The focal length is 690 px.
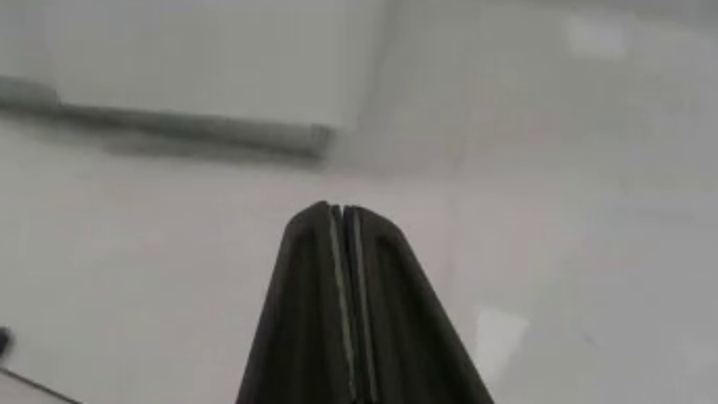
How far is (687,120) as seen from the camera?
3.725 ft

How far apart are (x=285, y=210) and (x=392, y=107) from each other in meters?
0.265

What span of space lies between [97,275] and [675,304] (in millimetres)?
745

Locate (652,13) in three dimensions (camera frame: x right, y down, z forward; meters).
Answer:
(0.516, -0.333, 1.304)

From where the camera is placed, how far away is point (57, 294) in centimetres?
83.7

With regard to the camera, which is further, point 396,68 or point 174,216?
point 396,68

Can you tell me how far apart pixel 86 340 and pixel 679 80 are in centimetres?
100.6

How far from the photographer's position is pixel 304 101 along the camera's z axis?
905mm

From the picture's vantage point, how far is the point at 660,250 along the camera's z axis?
3.154 ft

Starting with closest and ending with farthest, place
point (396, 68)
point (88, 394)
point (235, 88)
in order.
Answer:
point (88, 394) → point (235, 88) → point (396, 68)

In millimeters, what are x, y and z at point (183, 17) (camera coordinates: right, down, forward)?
(-222, -229, 854)

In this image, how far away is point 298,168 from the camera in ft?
3.290

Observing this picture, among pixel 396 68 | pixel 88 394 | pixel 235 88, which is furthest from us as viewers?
pixel 396 68

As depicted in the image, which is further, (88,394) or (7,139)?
(7,139)

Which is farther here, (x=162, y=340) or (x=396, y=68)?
(x=396, y=68)

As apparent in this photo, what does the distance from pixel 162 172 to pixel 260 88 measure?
0.202m

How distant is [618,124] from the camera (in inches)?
43.93

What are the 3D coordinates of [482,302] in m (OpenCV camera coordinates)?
(0.154, 0.130, 0.889)

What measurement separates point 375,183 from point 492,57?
350 millimetres

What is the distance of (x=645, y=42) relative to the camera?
125.5 cm

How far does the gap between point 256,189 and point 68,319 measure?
311mm

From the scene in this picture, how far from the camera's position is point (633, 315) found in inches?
35.35

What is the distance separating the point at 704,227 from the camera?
99.3 cm
